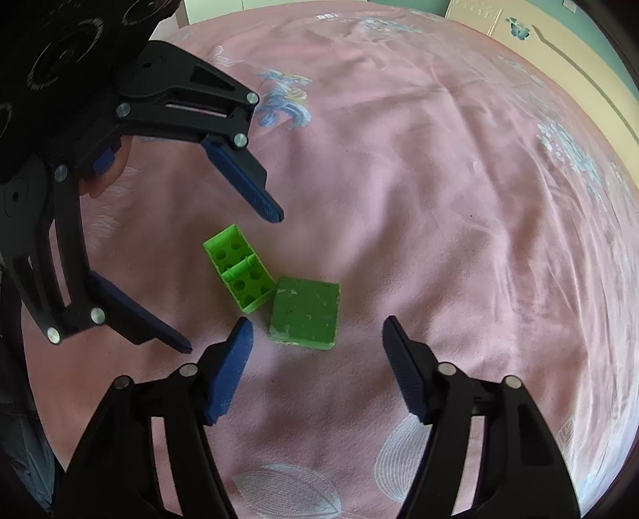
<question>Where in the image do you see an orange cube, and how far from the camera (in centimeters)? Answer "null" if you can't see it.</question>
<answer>null</answer>
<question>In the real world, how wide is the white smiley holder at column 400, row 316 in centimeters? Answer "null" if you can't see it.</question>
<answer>null</answer>
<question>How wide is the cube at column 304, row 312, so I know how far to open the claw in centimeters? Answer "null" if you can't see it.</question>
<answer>3.0 centimeters.</answer>
